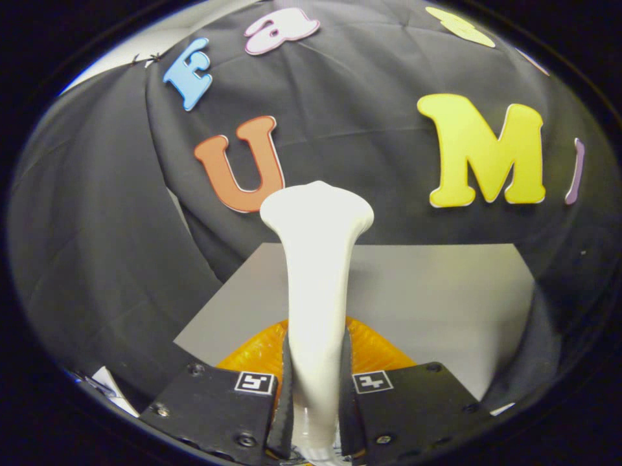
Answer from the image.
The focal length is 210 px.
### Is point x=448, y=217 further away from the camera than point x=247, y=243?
No

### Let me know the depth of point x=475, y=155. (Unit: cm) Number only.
30.9

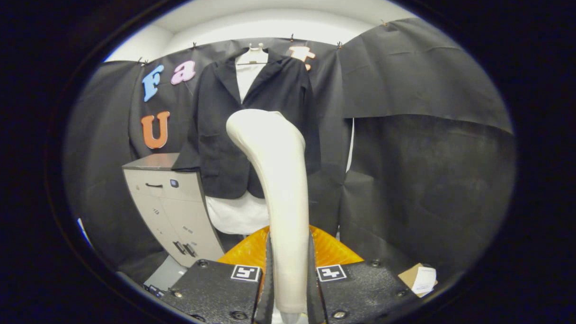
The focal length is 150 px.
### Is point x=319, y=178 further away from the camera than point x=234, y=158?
Yes

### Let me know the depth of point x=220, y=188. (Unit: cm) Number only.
46.3

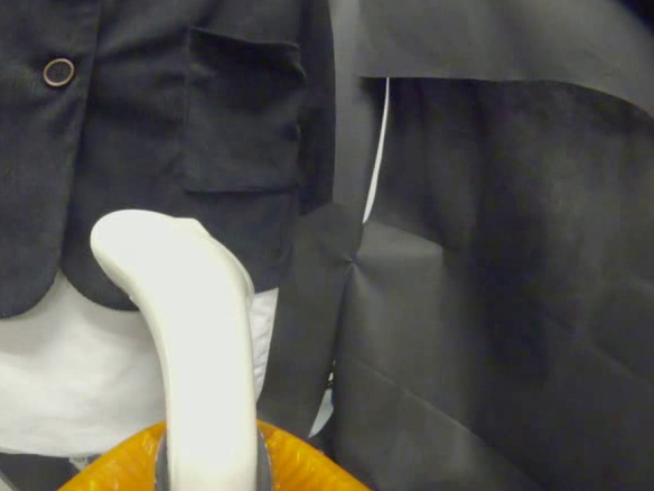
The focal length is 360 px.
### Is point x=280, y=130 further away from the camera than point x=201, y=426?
Yes

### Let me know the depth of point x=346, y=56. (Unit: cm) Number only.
76.6

